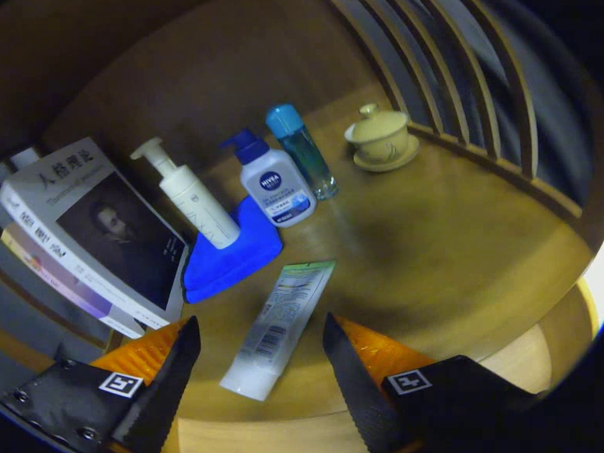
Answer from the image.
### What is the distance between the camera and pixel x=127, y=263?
around 21.8 centimeters

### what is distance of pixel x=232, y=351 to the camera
around 19.3 centimeters

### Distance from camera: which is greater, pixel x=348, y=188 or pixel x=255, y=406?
pixel x=348, y=188

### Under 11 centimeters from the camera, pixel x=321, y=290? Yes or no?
no

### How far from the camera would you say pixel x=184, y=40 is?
around 21.7 centimeters

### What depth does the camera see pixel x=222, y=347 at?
around 20.0 centimeters

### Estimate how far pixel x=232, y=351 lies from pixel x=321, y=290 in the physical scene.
around 10.1 centimeters

